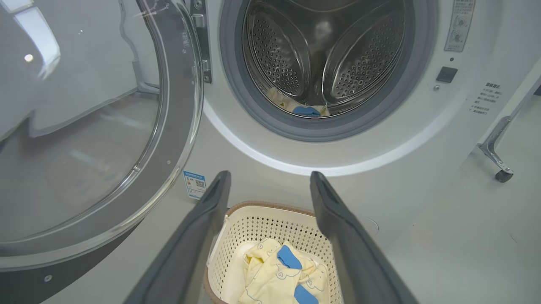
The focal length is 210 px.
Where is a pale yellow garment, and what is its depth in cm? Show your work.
Location: (273, 280)
Edge pixels: (244, 271), (326, 271)
Apparent size = 326 - 244 = 82 px
Real size: about 18.8 cm
Distance from the camera = focal length * real size / apparent size = 210 * 18.8 / 82 = 48.1 cm
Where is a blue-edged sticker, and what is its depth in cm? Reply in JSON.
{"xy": [194, 180], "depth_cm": 57.7}
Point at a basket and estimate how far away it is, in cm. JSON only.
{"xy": [258, 221], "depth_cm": 52.2}
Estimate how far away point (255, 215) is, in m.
0.514
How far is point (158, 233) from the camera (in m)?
0.566
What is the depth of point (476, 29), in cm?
26.0
